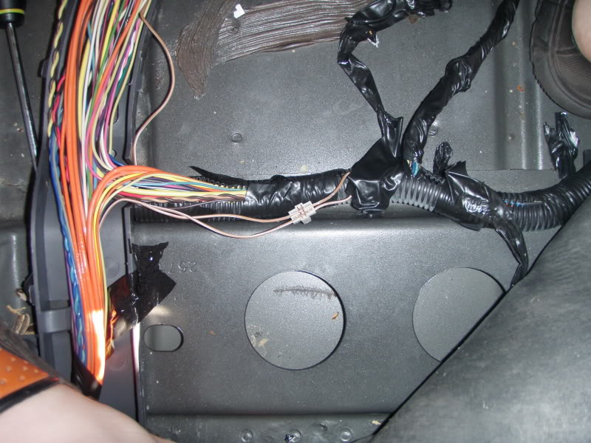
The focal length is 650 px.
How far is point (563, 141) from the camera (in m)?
0.393
